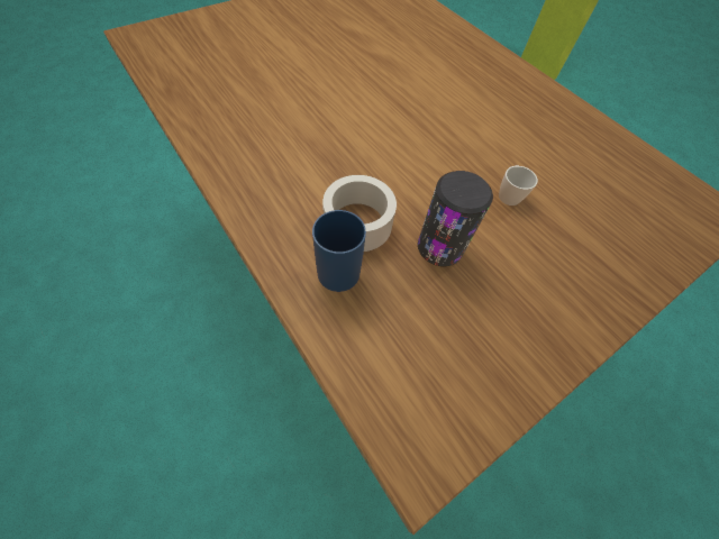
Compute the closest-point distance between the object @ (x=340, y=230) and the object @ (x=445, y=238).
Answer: 8.7 cm
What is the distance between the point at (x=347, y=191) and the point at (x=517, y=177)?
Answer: 26.9 cm
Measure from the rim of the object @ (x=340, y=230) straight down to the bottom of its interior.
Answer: 9.2 cm
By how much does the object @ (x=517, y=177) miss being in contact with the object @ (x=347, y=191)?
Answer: 17.5 cm
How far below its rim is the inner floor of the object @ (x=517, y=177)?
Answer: 4.0 cm
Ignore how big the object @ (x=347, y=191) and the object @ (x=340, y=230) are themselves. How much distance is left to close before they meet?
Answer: 0.9 cm
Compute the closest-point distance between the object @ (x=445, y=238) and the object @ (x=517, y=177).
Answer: 10.4 cm
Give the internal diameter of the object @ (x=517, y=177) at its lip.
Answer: 4.4 cm
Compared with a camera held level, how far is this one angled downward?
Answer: 59 degrees
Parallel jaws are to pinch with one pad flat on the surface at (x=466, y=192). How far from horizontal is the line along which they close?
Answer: 90 degrees
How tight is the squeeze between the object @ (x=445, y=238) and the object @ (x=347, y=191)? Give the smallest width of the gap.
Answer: 4.1 cm
